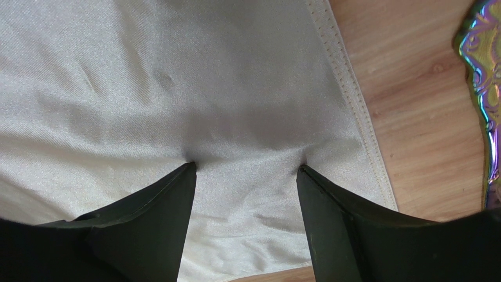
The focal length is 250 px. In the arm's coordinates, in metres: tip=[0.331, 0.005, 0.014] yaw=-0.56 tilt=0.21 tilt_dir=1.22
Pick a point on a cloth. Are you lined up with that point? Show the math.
Cloth: pixel (247, 167)
Going straight down, the gripper lands at: (246, 167)
Offset right in the picture ≈ 0.000 m
Offset up in the picture ≈ 0.000 m
Picture right, in the arm's axes = (cos(yaw), sin(yaw)) = (cos(-0.56), sin(-0.56)) = (0.847, -0.531)
Picture up, in the arm's axes = (-sin(yaw), cos(yaw)) = (0.531, 0.847)
Move = offset right × picture right + offset up × picture up = 0.000 × (0.847, -0.531) + 0.000 × (0.531, 0.847) = (0.000, 0.000) m
Goal = tip + move = (0.331, 0.005) + (0.000, 0.000) = (0.331, 0.005) m
Distance to move = √(0.000² + 0.000²) = 0.000 m
Lined up (within 0.02 m)? 0.000 < 0.02, so yes
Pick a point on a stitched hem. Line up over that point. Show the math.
Stitched hem: pixel (352, 100)
Going straight down, the gripper lands at: (246, 167)
Offset right in the picture ≈ 0.051 m
Offset up in the picture ≈ 0.047 m
Picture right, in the arm's axes = (cos(yaw), sin(yaw)) = (cos(-0.56), sin(-0.56)) = (0.847, -0.531)
Picture up, in the arm's axes = (-sin(yaw), cos(yaw)) = (0.531, 0.847)
Move = offset right × picture right + offset up × picture up = 0.051 × (0.847, -0.531) + 0.047 × (0.531, 0.847) = (0.068, 0.013) m
Goal = tip + move = (0.331, 0.005) + (0.068, 0.013) = (0.399, 0.018) m
Distance to move = √(0.068² + 0.013²) = 0.069 m
Lined up before the move (within 0.02 m)? 0.069 ≥ 0.02, so no
